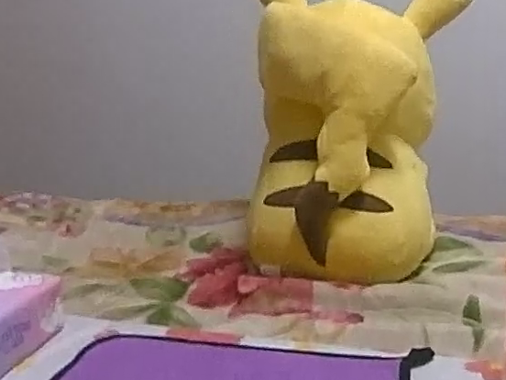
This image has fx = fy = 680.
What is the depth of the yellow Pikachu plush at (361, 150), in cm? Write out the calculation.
Physical size ≈ 34.9 cm
Edges: (358, 282), (365, 1)
Size in the image = √((365 − 358)² + (282 − 1)²) = 281 px
Depth = focal length × physical size / size in the image = 680 × 34.9 / 281 = 84.5 cm
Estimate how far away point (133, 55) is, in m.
1.75
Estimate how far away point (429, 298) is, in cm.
77.7
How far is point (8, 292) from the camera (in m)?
0.55
